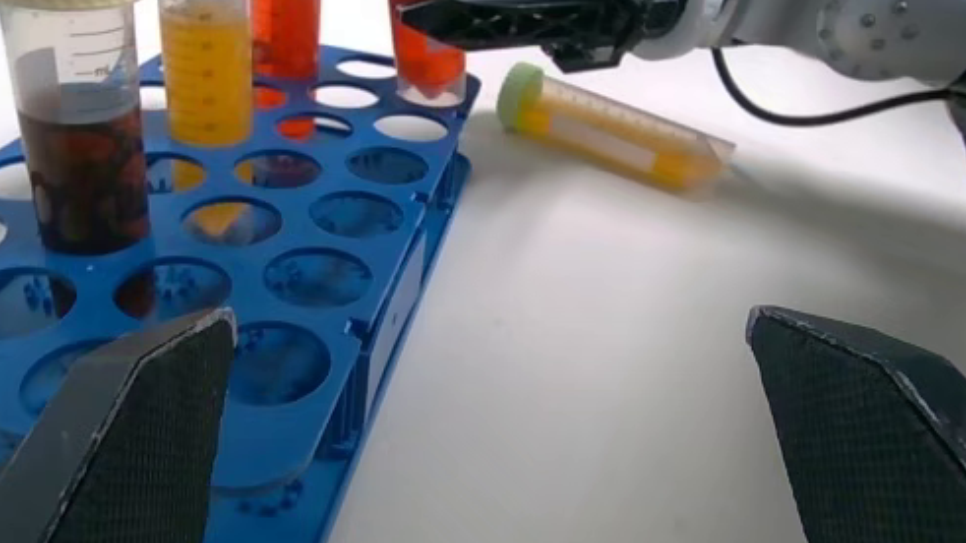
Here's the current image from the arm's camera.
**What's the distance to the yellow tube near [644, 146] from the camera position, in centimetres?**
38.3 centimetres

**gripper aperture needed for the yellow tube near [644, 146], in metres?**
0.032 metres

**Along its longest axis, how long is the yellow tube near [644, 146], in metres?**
0.116 metres

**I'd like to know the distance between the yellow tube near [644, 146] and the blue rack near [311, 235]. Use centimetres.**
21.7 centimetres

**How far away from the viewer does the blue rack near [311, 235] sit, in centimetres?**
22.6 centimetres

